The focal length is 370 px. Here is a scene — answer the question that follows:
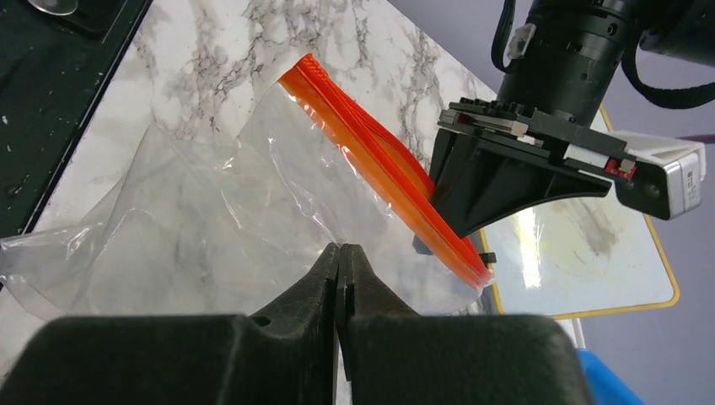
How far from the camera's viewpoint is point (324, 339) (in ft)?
0.258

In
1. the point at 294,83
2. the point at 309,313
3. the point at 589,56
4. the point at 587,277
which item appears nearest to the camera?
the point at 309,313

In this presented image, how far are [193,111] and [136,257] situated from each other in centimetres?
12.8

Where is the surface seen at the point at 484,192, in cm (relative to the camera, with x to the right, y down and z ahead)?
(7.4, -0.7, 21.8)

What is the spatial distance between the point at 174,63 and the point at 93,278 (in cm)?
18.3

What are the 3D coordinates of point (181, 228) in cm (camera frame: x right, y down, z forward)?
(-12.9, 1.7, 26.2)

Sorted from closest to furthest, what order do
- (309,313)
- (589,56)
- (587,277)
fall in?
(309,313) < (589,56) < (587,277)

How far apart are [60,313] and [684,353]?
732 mm

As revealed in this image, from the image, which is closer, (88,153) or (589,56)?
(589,56)

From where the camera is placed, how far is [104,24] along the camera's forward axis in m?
0.274

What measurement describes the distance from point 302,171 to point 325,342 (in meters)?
0.277

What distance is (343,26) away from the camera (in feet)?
1.568

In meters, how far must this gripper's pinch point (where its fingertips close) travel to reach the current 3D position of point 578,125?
0.143

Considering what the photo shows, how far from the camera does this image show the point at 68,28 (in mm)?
258

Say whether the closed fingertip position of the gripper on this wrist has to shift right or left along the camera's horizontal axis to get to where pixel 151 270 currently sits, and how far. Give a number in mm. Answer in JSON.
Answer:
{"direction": "left", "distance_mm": 132}

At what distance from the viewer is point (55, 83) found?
24.1 cm

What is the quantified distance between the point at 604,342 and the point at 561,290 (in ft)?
0.884

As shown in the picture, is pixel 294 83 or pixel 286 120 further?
pixel 286 120

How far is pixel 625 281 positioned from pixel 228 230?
0.452 metres

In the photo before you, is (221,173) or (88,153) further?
(221,173)

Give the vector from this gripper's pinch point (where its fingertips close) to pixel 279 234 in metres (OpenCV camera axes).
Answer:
(-0.061, 0.006, 0.160)

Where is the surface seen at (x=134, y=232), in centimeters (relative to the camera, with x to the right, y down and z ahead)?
(-15.0, 1.8, 24.1)

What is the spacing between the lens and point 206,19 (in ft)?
1.111

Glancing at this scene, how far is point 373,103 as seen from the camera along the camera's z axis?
46.2cm

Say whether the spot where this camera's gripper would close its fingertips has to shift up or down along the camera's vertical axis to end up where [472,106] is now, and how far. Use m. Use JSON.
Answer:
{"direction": "up", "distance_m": 0.075}

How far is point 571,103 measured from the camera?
19.6cm

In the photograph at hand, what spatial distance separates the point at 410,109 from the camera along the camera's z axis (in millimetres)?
511
